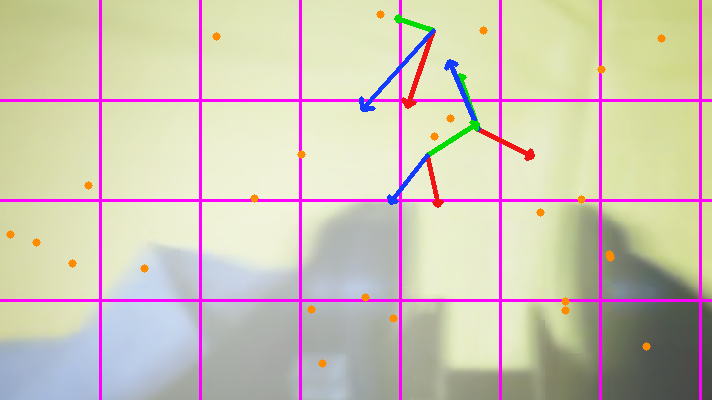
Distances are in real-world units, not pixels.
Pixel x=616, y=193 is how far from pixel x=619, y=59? 8.1 cm
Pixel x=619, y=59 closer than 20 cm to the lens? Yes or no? no
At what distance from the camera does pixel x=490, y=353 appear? 21.7 cm
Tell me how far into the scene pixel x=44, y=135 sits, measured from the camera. 25.5 cm
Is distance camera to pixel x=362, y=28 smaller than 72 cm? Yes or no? yes
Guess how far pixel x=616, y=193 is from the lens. 26.1 cm
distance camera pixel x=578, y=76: 28.7 cm
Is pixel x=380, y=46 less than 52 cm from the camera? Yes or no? yes
